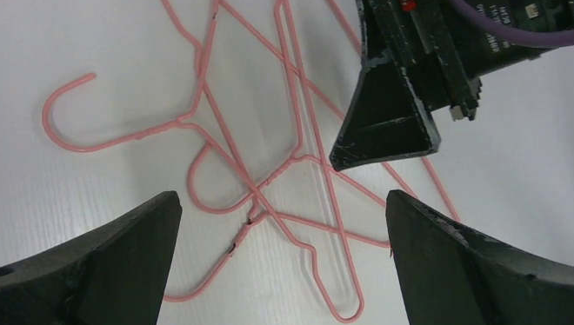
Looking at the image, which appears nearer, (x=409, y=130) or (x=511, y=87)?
(x=409, y=130)

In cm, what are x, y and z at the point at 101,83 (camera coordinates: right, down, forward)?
(-14.3, -6.1, 28.6)

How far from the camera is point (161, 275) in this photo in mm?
127

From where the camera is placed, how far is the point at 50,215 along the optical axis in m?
0.27

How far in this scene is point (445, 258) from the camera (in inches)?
3.70

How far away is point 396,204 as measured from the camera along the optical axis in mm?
134

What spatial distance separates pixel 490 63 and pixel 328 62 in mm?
166

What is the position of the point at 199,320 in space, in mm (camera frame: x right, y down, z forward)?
(-69, 125, 301)

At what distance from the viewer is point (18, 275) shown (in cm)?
7.2

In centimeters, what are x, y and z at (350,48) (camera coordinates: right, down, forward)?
(6.4, -11.4, 37.2)

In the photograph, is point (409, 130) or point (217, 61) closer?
point (409, 130)

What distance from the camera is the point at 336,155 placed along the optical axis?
26.4cm

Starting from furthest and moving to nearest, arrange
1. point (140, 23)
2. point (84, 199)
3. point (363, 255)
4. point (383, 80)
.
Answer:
point (363, 255)
point (140, 23)
point (84, 199)
point (383, 80)

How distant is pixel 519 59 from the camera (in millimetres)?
218

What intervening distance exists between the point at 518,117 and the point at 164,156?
0.41 m

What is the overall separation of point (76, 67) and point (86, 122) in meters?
0.04

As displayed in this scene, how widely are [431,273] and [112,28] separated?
29.2cm

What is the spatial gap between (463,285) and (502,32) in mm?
172

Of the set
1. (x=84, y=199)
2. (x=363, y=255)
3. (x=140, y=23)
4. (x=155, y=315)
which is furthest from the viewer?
(x=363, y=255)

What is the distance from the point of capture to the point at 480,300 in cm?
7.8

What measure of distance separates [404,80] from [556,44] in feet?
0.26

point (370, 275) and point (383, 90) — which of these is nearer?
point (383, 90)

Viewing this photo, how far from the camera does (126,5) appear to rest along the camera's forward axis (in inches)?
11.67
